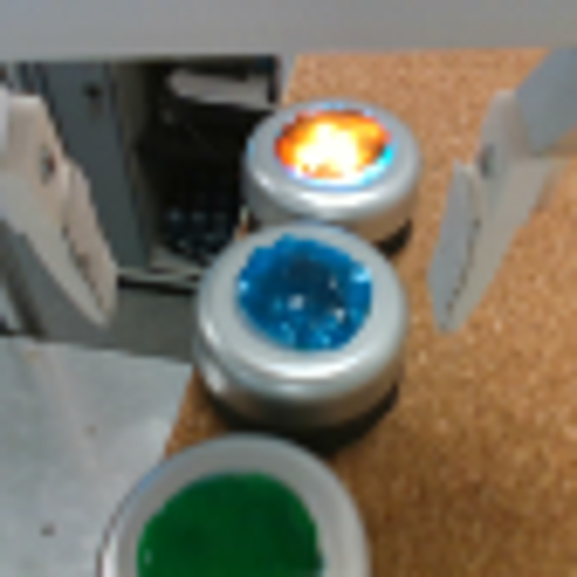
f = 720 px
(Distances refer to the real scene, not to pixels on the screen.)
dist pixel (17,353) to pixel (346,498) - 70.6 cm
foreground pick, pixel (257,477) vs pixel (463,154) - Pixel (257,477)
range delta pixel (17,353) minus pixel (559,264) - 52.5 cm
